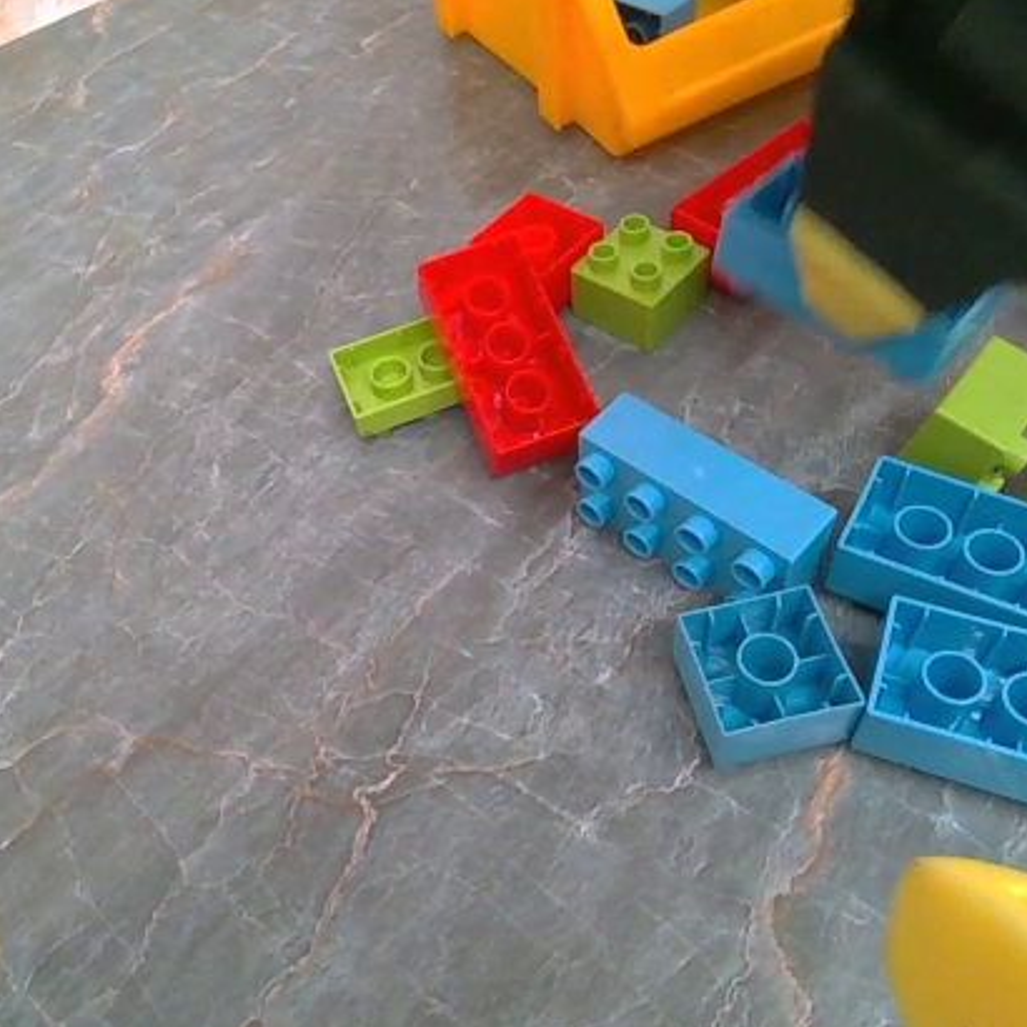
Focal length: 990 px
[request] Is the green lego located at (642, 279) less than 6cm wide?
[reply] yes
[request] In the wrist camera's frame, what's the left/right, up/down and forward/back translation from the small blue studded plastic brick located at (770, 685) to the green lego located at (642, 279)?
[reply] left 1.0cm, up 11.0cm and forward 8.1cm
